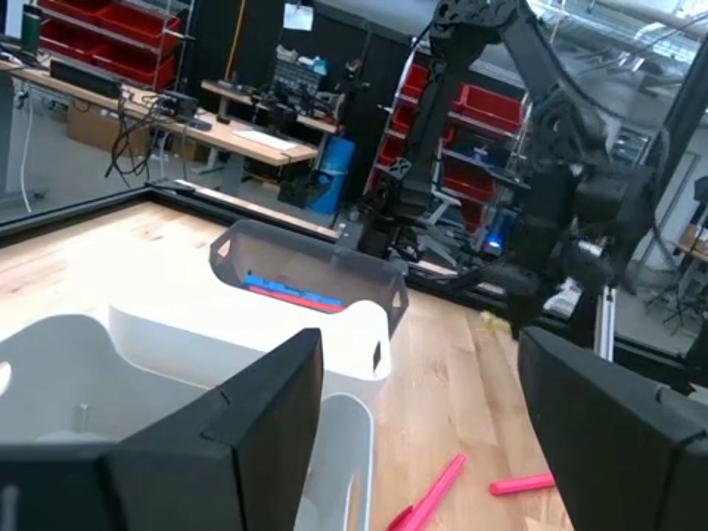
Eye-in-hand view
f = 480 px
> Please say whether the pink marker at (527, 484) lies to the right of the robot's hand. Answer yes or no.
yes
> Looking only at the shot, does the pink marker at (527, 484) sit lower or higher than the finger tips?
lower
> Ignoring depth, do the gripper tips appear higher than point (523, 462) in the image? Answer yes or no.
yes
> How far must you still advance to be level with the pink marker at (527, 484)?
21.1 centimeters
